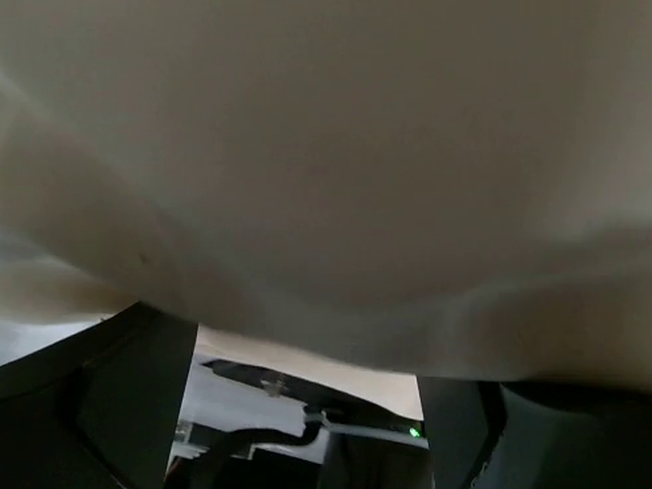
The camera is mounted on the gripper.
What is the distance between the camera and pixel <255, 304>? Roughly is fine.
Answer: Roughly 0.10 meters
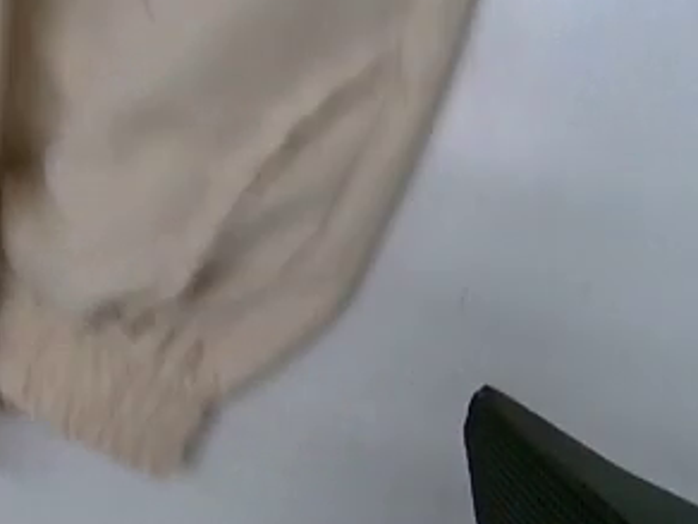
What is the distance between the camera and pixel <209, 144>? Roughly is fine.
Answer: Roughly 0.27 meters
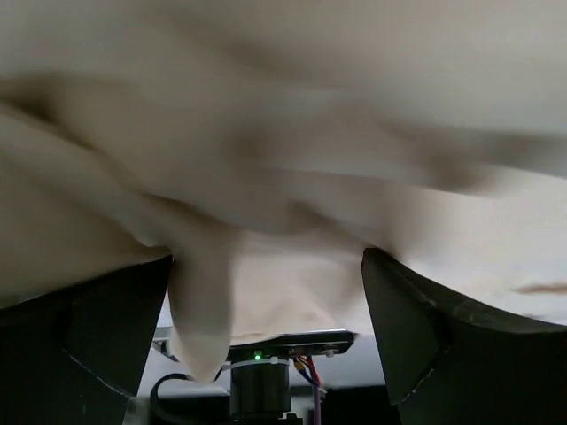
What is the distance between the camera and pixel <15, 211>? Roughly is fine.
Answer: Roughly 0.10 meters
